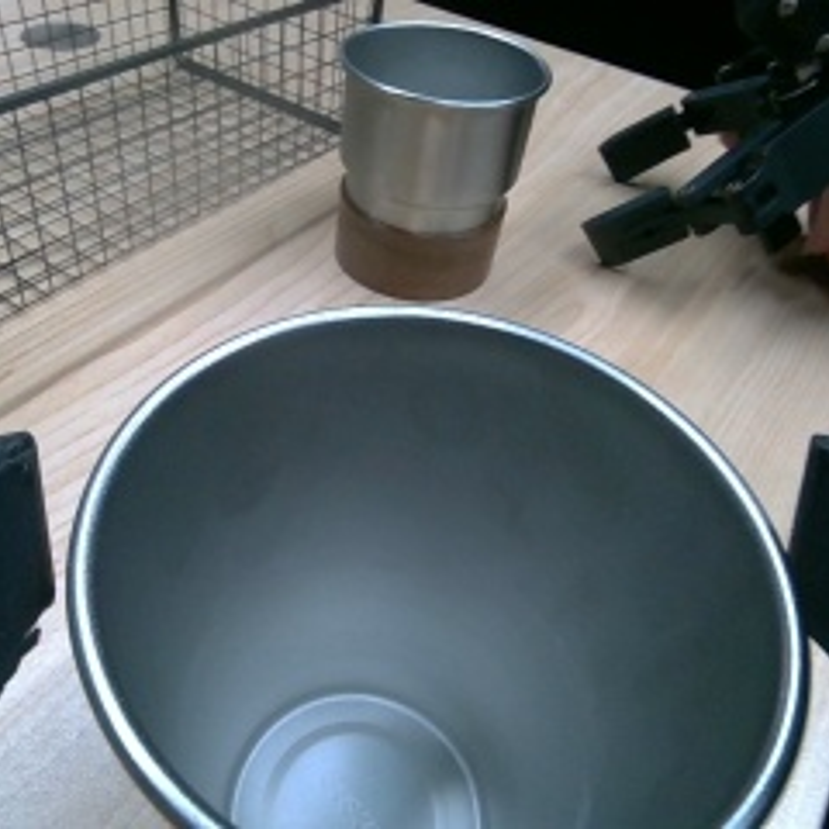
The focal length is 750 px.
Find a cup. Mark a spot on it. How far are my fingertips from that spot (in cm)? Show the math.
Where the fingertips would meet: pixel (406, 457), depth ≈ 11.2 cm
Cup: pixel (426, 205), depth ≈ 28.0 cm
Ahead = object depth - fingertip depth = 28.0 - 11.2 = 16.8 cm
Right of the fingertips ≈ 2.4 cm
Down from the fingertips ≈ -8.4 cm
Straight-line distance = √(ahead² + right² + down²) = √(16.8² + 2.4² + (-8.4)²) = 18.9 cm
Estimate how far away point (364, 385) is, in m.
0.125
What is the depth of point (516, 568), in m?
0.138
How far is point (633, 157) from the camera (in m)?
0.387
